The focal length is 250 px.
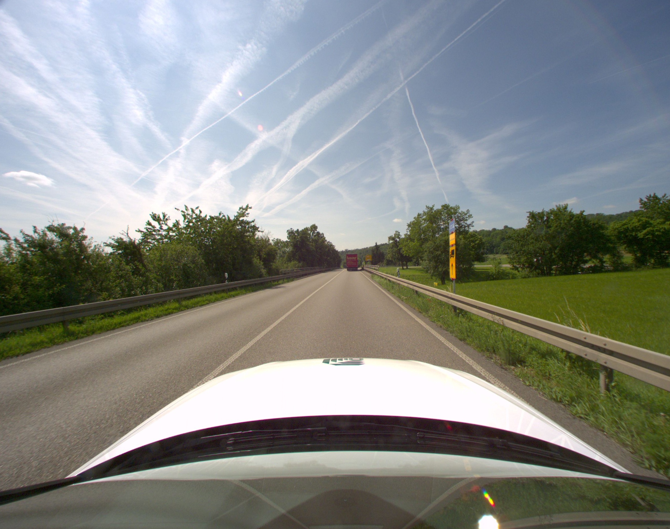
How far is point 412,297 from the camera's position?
9923 millimetres

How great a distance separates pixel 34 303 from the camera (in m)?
7.37

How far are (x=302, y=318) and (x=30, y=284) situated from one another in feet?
28.1

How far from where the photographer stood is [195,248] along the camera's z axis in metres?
18.0

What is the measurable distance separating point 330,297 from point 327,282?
33.4 ft

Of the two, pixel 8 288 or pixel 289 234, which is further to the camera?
pixel 289 234

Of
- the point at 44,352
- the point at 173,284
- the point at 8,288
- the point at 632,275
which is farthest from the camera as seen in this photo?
the point at 632,275

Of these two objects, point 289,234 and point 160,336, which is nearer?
point 160,336

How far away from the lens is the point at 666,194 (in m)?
35.8

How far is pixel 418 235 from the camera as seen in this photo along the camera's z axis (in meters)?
59.0

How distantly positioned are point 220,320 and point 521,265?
40.8 metres

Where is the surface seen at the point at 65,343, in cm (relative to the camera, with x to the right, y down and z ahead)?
(-597, 174, 546)

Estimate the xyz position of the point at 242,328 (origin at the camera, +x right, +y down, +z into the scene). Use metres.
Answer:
(-2.38, 1.59, 6.13)

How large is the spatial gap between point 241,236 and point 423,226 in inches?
1978

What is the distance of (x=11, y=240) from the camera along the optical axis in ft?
26.5

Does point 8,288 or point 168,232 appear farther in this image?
point 168,232

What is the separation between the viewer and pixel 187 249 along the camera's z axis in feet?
54.7

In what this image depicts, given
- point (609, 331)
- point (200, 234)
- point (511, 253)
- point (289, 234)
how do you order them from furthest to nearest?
point (289, 234) → point (511, 253) → point (200, 234) → point (609, 331)

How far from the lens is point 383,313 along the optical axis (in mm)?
7643

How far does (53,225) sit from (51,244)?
2065 millimetres

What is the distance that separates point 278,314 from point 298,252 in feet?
161

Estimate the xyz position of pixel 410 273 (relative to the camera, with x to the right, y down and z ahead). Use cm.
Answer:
(1658, 253, 5854)

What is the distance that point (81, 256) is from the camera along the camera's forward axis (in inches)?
374
